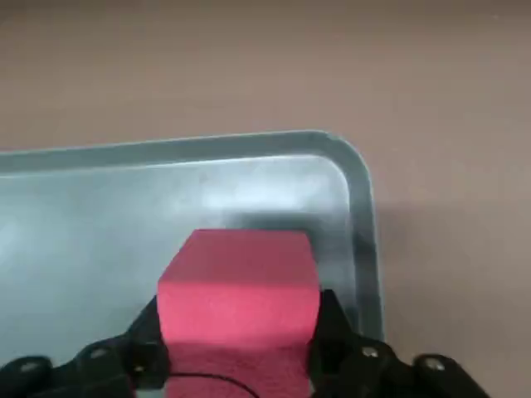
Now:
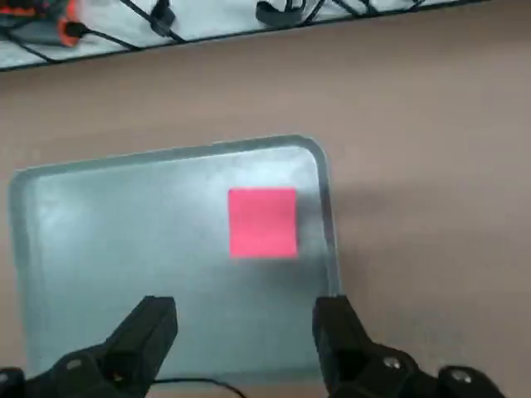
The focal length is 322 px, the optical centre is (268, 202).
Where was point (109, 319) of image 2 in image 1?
out of view
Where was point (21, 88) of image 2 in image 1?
out of view
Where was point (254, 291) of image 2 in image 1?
out of view
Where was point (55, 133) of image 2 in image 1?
out of view
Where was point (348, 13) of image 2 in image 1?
out of view
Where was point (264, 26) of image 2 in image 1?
out of view
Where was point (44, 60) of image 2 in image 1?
out of view
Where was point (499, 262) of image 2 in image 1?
out of view
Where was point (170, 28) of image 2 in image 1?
out of view
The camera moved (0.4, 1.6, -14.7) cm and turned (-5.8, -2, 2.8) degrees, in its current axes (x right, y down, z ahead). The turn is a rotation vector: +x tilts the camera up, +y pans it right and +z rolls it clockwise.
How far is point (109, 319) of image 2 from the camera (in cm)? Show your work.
Match in image 1: out of view, so can't triangulate
Depth ≈ 35.8 cm
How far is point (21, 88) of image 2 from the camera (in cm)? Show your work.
Match in image 1: out of view, so can't triangulate
Depth ≈ 35.9 cm
